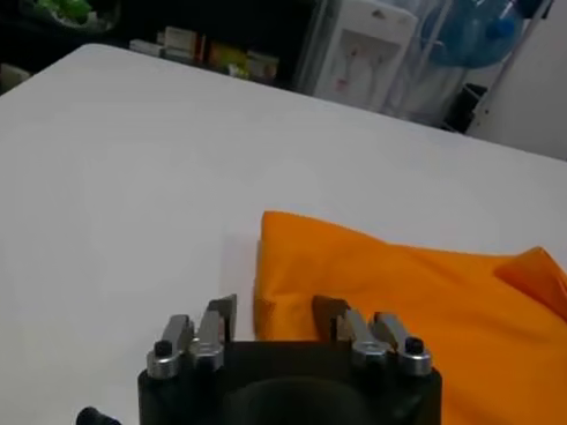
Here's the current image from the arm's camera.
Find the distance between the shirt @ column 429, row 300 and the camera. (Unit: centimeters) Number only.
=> 27.3
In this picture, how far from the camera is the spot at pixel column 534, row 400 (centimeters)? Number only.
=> 23.2
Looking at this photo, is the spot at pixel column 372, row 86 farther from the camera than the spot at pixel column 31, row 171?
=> yes
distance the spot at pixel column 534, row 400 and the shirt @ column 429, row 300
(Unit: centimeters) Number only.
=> 7.8
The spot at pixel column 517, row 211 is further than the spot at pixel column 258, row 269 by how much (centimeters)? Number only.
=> 20.2
